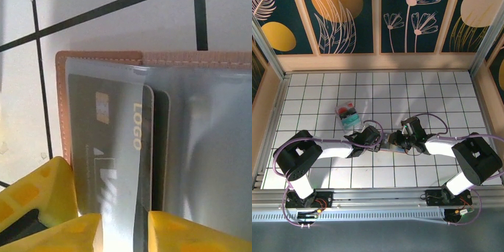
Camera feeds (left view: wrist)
Input: Across and up/down, how far is the dark grey credit card at (107,140) from where the TCP is pointing?
Output: left by 7 mm / up by 12 mm
Input: To get the tool pointing straight at the tan card holder at (103,58), which way do I go and by how much?
Output: left by 8 mm / up by 41 mm
Input: How far forward of the tool tip is the dark grey credit card at (107,140), along the tool axis?
Output: 36 mm
